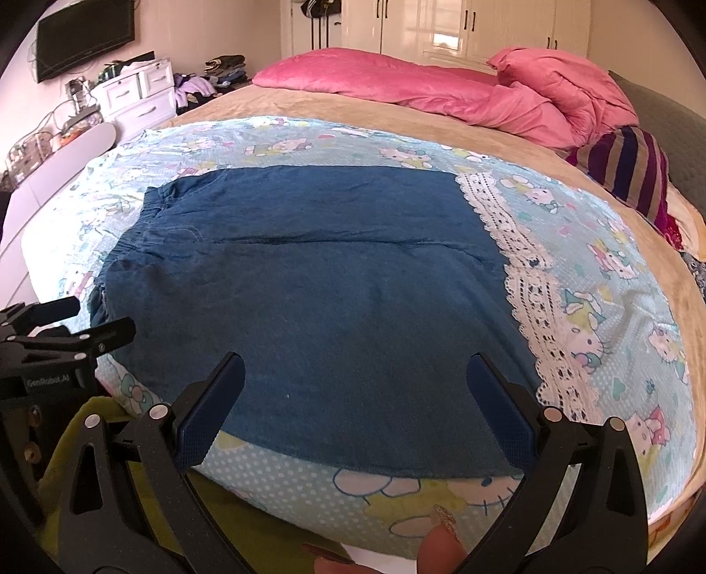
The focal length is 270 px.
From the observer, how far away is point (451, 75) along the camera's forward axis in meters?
0.71

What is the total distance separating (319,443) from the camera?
0.14 metres

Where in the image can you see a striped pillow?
(631, 168)

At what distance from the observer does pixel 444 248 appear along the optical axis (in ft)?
0.83

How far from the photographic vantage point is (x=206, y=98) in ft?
4.49

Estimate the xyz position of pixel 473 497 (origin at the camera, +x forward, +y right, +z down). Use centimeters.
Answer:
(11.7, 7.5, 13.5)

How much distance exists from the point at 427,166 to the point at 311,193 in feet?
0.69

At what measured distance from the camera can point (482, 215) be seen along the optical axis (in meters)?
0.32

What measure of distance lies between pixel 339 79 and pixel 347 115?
39.8 cm

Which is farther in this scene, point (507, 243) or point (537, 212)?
point (537, 212)

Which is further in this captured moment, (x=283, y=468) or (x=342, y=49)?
(x=342, y=49)

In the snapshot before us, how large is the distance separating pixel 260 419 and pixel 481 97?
0.91 metres

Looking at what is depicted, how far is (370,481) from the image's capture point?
0.13 metres

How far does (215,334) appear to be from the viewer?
0.18 meters

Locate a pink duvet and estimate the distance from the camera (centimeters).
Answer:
(424,88), 68.9 centimeters

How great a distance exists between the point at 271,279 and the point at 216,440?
0.14 meters

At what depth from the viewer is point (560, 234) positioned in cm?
30.0

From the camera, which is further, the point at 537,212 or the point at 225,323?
the point at 537,212

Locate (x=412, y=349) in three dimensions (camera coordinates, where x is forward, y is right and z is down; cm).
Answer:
(18.3, 4.1, 4.7)
